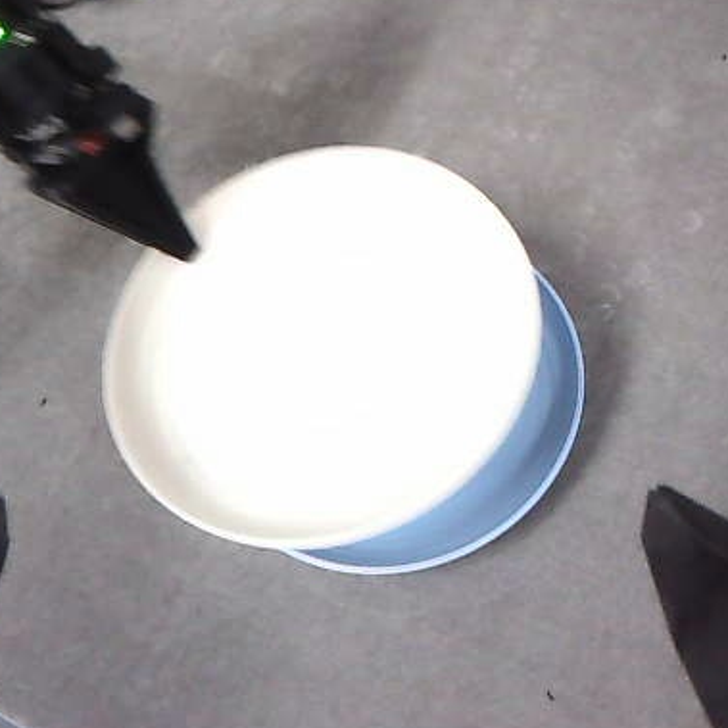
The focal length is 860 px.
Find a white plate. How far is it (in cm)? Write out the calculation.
Location: (329, 342)
Endpoints: (123, 289), (578, 424)
Size in pixels = sqrt((578 - 123)^2 + (424 - 289)^2) = 475 px
True size ≈ 22.5 cm
Distance = focal length * true size / size in pixels = 860 * 22.5 / 475 = 40.7 cm
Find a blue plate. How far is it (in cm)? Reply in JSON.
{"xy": [509, 494], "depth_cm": 40.3}
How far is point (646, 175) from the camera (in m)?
0.49
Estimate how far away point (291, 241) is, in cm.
41.0
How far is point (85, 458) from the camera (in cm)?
49.1
